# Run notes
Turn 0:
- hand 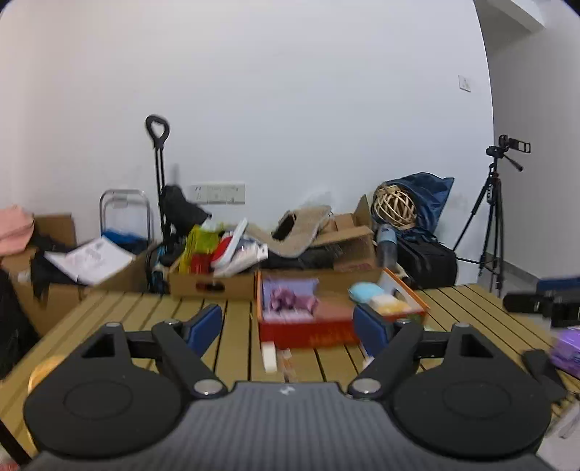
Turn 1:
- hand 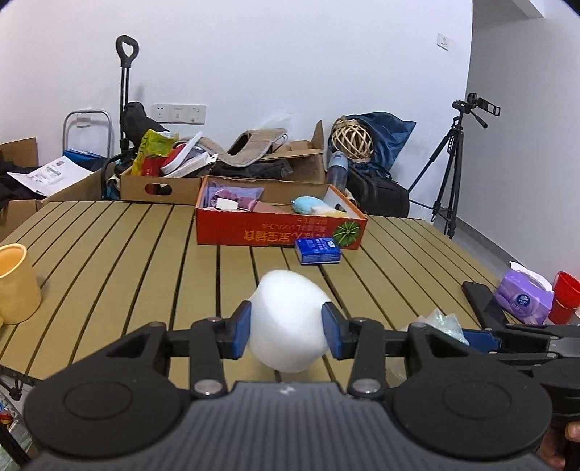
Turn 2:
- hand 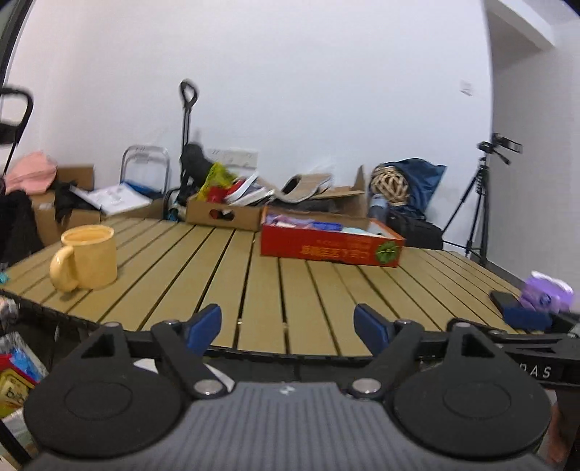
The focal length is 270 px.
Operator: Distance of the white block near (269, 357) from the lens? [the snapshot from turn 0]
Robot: 0.419 meters
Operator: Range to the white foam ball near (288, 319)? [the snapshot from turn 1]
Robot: 0.139 meters
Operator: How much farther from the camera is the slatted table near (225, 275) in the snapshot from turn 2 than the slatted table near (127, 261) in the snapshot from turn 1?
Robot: 0.069 meters
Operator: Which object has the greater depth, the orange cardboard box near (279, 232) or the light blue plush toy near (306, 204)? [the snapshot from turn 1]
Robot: the light blue plush toy
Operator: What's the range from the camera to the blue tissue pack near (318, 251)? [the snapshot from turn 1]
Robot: 0.478 meters
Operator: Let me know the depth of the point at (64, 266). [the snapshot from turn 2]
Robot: 0.281 meters
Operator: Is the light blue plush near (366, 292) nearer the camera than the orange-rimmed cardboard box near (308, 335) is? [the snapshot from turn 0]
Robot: no
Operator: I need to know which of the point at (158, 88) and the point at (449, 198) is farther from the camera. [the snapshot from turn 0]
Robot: the point at (449, 198)
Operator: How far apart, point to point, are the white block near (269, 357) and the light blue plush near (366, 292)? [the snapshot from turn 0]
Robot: 0.300 meters
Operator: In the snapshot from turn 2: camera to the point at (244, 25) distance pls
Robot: 1.088 meters
